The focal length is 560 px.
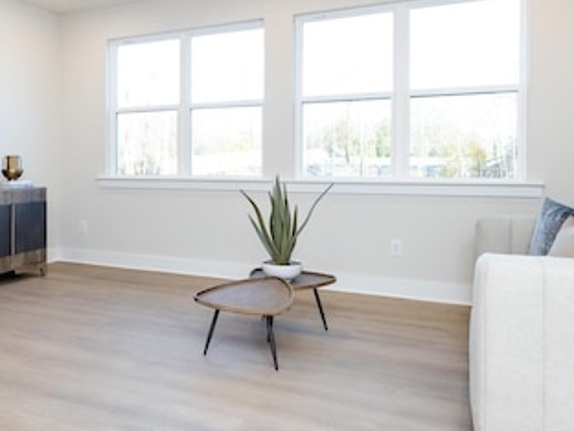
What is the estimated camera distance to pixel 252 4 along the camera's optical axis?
4659mm

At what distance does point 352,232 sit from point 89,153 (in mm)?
2655

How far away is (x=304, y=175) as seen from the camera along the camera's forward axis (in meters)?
4.71

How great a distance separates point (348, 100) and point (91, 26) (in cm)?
265

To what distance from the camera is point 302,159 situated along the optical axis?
4712 millimetres

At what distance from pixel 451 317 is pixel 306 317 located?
0.93 metres

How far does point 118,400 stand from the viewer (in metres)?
2.31

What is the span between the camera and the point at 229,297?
2.97 meters

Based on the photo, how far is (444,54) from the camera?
14.3 ft

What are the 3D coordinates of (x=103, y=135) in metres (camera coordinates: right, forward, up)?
(-1.81, 5.22, 0.79)

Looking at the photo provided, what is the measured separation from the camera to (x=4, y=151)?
15.3ft

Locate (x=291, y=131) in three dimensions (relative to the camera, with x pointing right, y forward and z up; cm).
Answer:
(1, 465, 70)

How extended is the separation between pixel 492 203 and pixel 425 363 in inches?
65.8

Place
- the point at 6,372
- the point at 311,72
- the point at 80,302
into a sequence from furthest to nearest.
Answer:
the point at 311,72 > the point at 80,302 > the point at 6,372

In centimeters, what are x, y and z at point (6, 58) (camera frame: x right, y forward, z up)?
(-254, 460, 143)

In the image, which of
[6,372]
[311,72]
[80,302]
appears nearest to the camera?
[6,372]

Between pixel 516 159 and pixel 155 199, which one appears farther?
pixel 155 199

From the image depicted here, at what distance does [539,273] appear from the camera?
6.44ft

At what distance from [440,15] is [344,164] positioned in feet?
4.29

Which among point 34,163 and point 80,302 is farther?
point 34,163

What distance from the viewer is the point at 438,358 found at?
3.13 meters

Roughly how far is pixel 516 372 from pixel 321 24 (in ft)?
11.0
